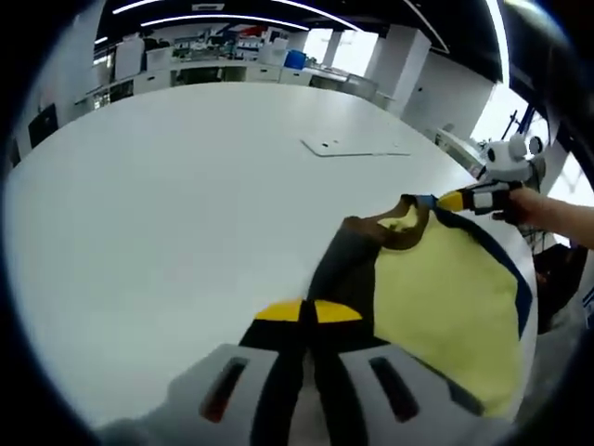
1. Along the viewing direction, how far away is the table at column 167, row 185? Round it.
Looks like 0.17 m.
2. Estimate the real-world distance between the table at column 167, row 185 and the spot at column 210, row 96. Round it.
Just about 0.40 m.
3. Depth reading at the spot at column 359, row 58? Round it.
About 3.88 m from the camera.
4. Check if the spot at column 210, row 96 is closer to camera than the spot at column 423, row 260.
nope
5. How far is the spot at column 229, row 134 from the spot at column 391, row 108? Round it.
~4.50 m
